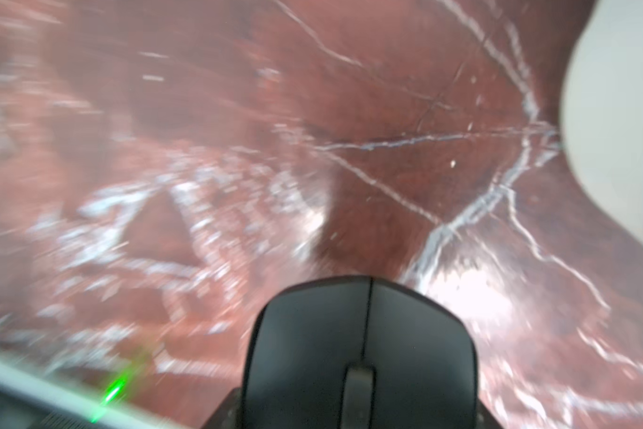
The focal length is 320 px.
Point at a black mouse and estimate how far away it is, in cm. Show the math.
Location: (359, 412)
Edge pixels: (242, 392), (476, 392)
Span in pixels = 476 − 242 = 234 px
True span ≈ 5.4 cm
Depth = focal length × true span / span in pixels = 320 × 5.4 / 234 = 7.4 cm
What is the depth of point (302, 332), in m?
0.073
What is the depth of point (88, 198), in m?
0.139
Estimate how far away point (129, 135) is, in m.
0.126
